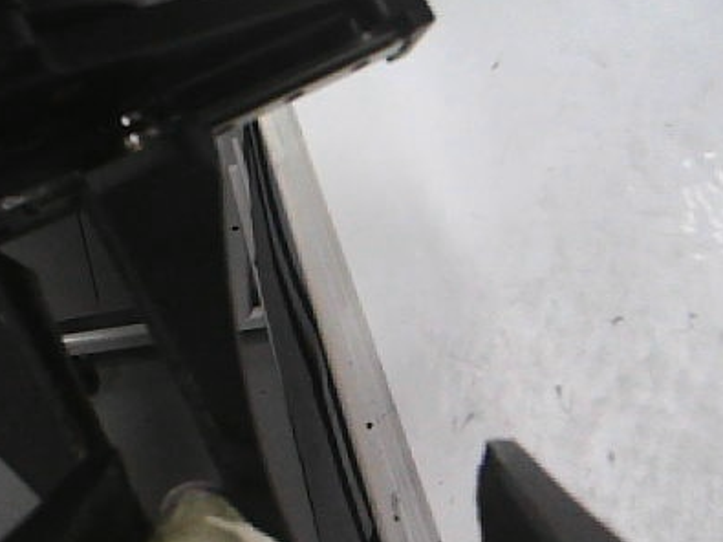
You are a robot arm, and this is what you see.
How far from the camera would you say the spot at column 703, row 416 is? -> Roughly 23.7 cm.
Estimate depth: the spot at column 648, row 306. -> Roughly 25.6 cm.
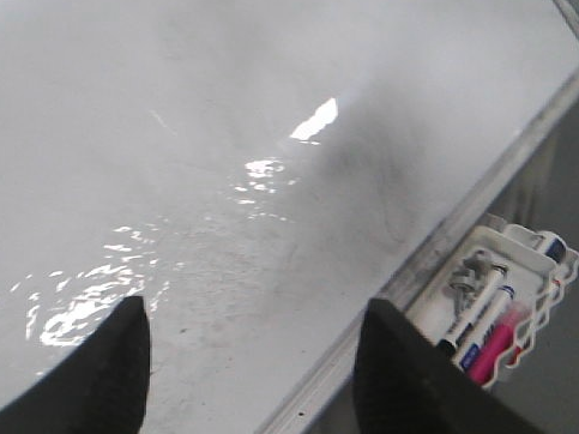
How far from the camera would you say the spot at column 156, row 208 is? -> Roughly 30.3 cm.
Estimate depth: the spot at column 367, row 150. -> Roughly 39.7 cm.
